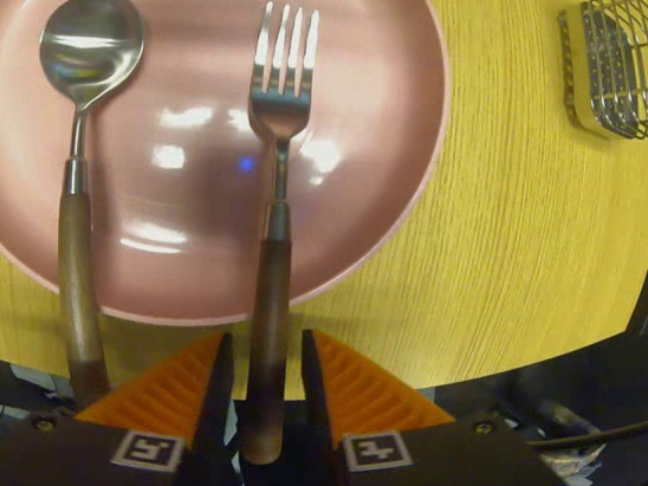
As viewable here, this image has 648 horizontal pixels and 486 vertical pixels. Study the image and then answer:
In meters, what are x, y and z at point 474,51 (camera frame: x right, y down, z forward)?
(0.089, -0.117, 0.180)

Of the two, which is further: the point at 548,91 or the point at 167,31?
the point at 548,91

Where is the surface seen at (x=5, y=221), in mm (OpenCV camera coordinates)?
(-124, -4, 115)

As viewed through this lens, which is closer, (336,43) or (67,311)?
(67,311)

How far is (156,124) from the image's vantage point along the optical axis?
138mm

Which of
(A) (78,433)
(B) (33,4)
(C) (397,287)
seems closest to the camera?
(A) (78,433)

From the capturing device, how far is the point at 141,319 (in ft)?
0.43

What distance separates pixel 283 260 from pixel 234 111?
0.07 m

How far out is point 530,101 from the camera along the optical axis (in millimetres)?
199

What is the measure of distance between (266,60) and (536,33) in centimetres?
18.8

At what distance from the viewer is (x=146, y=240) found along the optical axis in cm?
14.9

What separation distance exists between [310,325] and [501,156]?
147mm

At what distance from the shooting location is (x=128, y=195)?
0.14 meters

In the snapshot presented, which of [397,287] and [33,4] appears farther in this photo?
[397,287]

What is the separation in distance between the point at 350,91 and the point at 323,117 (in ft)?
0.06

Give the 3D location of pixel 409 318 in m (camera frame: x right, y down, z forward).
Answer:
(0.047, 0.048, 0.204)

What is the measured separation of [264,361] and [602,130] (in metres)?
0.25

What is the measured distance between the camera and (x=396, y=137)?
15.8 cm

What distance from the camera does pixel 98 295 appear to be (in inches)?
5.10

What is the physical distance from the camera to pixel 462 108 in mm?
185

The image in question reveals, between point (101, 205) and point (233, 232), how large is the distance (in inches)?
2.27

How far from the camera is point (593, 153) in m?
0.23

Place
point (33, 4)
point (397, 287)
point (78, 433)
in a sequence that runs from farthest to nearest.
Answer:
point (397, 287)
point (33, 4)
point (78, 433)
